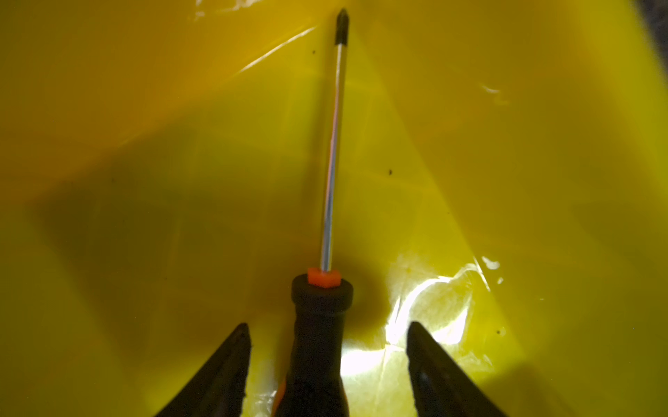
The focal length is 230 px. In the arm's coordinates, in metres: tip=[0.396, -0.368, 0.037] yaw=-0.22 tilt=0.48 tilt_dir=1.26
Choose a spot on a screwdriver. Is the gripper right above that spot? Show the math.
Screwdriver: at (309, 394)
Going straight down, the gripper lands at: (327, 338)
Error right in the image ≈ -0.007 m
Error up in the image ≈ -0.011 m
Image right, in the arm's axes = (cos(yaw), sin(yaw)) = (cos(-0.22), sin(-0.22)) = (0.976, -0.218)
Image up, in the arm's axes = (-sin(yaw), cos(yaw)) = (0.218, 0.976)
Move = error right · image right + error up · image up = -0.007 · (0.976, -0.218) + (-0.011) · (0.218, 0.976) = (-0.009, -0.009) m
New position = tip + move = (0.396, -0.368) + (-0.009, -0.009) = (0.387, -0.377) m
Length of the move = √((-0.009)² + (-0.009)²) = 0.013 m
Lined up (within 0.02 m)? 0.013 < 0.02, so yes
